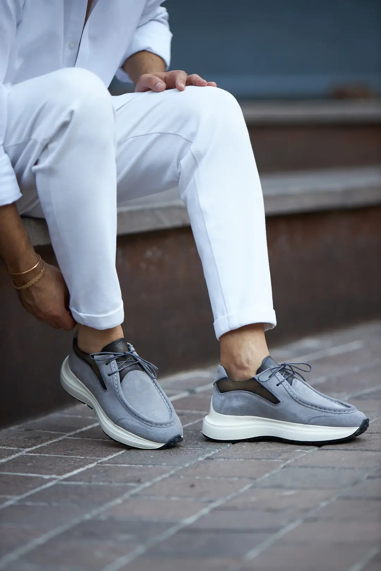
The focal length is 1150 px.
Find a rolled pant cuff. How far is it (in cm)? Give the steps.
Location: (245, 320)
Edge pixels: (214, 325), (274, 314)
Apparent span = sqrt((274 - 214)^2 + (325 - 314)^2) = 61 px
Real span: about 11.1 cm
Distance from the camera = focal length * real span / apparent span = 1150 * 11.1 / 61 = 209.3 cm
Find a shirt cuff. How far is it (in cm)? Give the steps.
Location: (148, 43)
Edge pixels: (116, 77), (167, 27)
Apparent span = sqrt((167 - 116)^2 + (77 - 27)^2) = 71 px
Real span: about 15.4 cm
Distance from the camera = focal length * real span / apparent span = 1150 * 15.4 / 71 = 249.4 cm
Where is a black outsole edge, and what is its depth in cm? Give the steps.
Location: (298, 442)
Edge pixels: (204, 437), (362, 433)
Apparent span = sqrt((362 - 204)^2 + (437 - 433)^2) = 158 px
Real span: about 28.3 cm
Distance from the camera = focal length * real span / apparent span = 1150 * 28.3 / 158 = 206.0 cm
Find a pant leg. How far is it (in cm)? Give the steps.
Location: (70, 182)
Edge pixels: (49, 75), (102, 328)
Apparent span = sqrt((102 - 49)^2 + (328 - 75)^2) = 258 px
Real span: about 45.8 cm
Distance from the camera = focal length * real span / apparent span = 1150 * 45.8 / 258 = 204.1 cm
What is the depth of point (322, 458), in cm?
198.3
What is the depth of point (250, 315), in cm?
207.3
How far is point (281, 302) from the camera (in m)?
3.239
